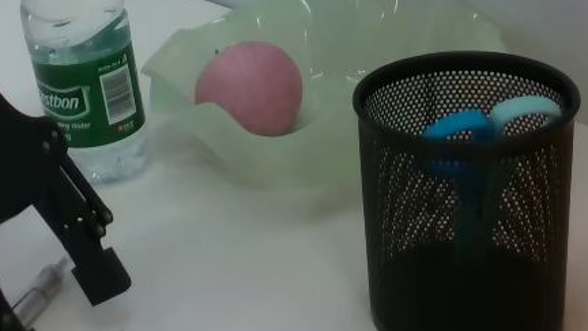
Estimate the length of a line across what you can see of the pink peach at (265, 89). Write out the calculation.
Real size ~ 6.2 cm
Edge pixels: (211, 61), (300, 108)
Size in pixels = sqrt((300 - 211)**2 + (108 - 61)**2) = 101 px
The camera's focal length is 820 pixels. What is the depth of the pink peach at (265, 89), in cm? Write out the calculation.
Distance = focal length * real size / size in pixels = 820 * 6.2 / 101 = 50.3 cm
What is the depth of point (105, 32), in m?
0.46
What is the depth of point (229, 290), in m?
0.40
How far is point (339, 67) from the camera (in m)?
0.58
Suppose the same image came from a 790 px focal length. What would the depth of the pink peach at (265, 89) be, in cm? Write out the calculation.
Distance = focal length * real size / size in pixels = 790 * 6.2 / 101 = 48.5 cm
